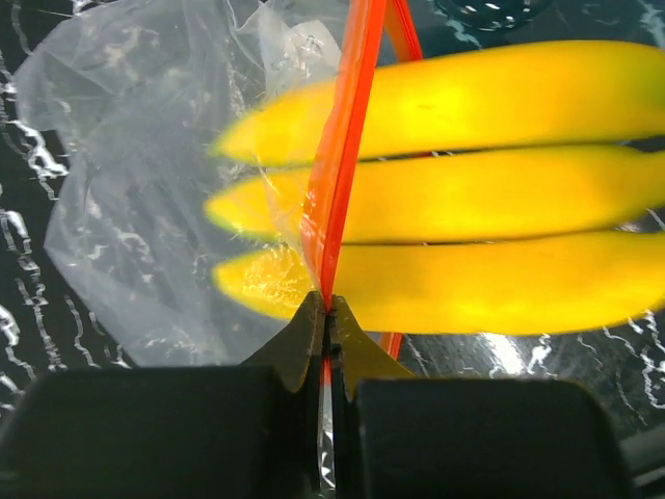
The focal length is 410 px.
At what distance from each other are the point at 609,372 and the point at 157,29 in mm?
412

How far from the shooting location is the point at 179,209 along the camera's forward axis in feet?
1.02

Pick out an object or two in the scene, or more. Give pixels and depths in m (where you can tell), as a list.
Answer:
- zip-top bag (135, 208): 0.320 m
- zipper (343, 146)

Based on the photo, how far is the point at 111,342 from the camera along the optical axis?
0.33m

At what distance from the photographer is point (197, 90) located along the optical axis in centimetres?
30.4

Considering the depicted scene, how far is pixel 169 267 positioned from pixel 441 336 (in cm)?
21.3

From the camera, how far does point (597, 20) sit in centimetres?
26.0

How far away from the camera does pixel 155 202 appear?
316 mm

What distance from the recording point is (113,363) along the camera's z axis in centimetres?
33.2

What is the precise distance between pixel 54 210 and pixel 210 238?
0.14 meters

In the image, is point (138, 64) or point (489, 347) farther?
point (138, 64)

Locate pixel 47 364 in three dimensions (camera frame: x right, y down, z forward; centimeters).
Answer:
(-24.5, 9.5, 34.2)

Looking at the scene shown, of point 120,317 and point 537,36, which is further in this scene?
point 120,317

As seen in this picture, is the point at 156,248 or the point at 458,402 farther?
the point at 156,248

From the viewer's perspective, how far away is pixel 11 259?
341 mm

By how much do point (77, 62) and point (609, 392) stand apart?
466mm

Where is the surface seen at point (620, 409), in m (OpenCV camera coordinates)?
(0.195, 0.106, 0.273)

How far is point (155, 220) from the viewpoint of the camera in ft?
1.04
